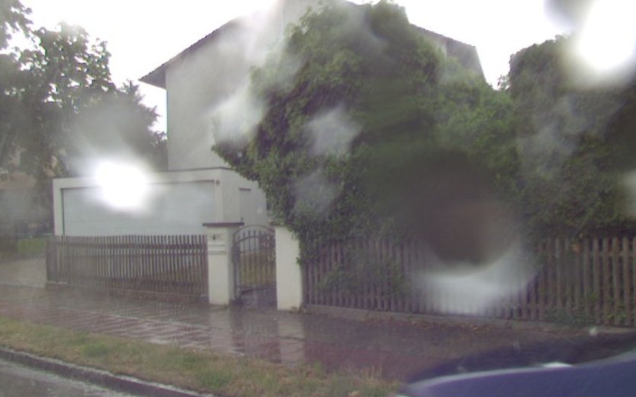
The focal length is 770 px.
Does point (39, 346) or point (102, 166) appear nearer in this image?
point (39, 346)

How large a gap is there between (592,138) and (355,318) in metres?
3.95

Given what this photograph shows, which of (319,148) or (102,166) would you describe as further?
(102,166)

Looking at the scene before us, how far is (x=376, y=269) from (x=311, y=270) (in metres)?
1.20

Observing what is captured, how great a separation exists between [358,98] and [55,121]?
22041 millimetres

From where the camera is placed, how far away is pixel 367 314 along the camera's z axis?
10.6 metres

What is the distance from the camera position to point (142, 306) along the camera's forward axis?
13.8 metres

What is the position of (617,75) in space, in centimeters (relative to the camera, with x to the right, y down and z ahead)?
(317, -126, 837)

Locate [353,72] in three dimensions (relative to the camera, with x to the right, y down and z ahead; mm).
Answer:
(498, -1717, 10899)

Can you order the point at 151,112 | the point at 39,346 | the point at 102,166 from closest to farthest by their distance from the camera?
the point at 39,346 < the point at 102,166 < the point at 151,112

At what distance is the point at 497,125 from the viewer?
10257 mm

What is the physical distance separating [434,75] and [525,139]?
9.16ft

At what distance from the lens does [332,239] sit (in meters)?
11.0

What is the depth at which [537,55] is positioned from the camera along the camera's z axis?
8861 millimetres

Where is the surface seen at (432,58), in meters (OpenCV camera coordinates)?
(1.67, -2.00, 11.48)

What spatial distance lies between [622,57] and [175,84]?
2398cm

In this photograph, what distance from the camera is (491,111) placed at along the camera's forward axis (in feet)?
34.1

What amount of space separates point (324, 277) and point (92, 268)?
5960mm

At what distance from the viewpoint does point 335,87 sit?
10.8 metres

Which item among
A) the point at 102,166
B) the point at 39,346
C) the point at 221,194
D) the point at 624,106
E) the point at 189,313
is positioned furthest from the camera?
the point at 102,166

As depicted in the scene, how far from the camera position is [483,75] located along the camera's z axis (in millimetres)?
11776

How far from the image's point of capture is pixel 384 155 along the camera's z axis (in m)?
10.4
